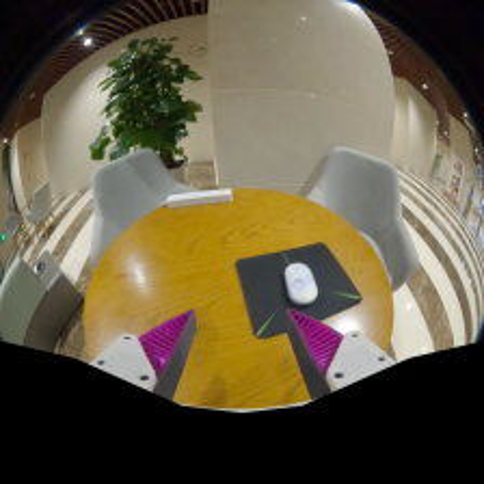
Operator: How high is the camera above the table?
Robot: around 33.4cm
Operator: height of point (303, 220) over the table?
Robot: around 0.0cm
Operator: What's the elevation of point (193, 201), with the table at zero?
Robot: around 1.6cm
